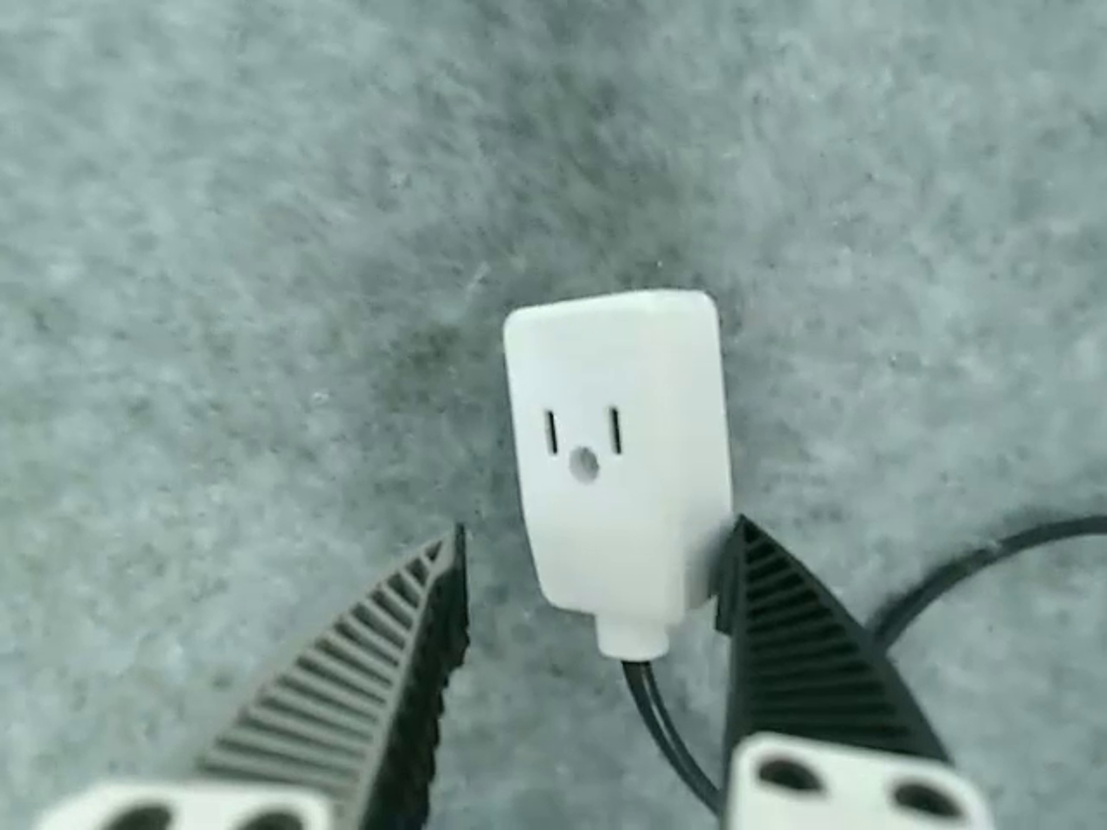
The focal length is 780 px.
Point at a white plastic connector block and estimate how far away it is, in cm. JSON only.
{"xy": [616, 372], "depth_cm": 11.3}
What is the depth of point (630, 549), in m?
0.12
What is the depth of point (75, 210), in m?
0.12
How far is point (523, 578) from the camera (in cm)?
13.5
